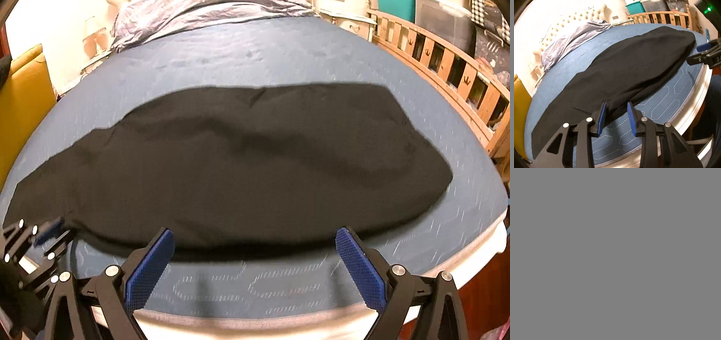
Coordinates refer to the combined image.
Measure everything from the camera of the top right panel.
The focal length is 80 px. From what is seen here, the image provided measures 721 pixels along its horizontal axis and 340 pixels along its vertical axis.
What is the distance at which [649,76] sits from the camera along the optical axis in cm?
16.6

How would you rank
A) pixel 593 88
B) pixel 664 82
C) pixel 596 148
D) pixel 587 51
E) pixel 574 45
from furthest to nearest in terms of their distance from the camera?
pixel 574 45
pixel 587 51
pixel 593 88
pixel 664 82
pixel 596 148

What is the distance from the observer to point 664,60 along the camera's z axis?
0.582 feet

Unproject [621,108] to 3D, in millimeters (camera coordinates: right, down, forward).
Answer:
(8, 43, 154)

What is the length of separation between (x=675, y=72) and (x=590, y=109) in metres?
0.224

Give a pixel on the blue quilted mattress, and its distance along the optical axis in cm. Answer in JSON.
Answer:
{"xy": [662, 103], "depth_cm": 13.1}

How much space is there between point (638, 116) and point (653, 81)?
0.347ft

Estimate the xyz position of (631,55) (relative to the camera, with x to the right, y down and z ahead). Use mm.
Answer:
(46, -98, 239)

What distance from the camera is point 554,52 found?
110.4 centimetres

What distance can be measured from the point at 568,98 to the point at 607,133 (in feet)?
0.586

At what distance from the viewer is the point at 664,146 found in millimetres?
45

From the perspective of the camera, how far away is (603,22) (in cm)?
142.5

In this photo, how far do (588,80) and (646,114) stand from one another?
19.5cm

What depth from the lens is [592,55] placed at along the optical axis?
0.436 m

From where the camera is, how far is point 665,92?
0.141 metres

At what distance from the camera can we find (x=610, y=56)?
11.38 inches

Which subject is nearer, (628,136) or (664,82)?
(628,136)

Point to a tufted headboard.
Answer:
(565,23)

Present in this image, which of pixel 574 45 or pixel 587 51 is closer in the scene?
pixel 587 51
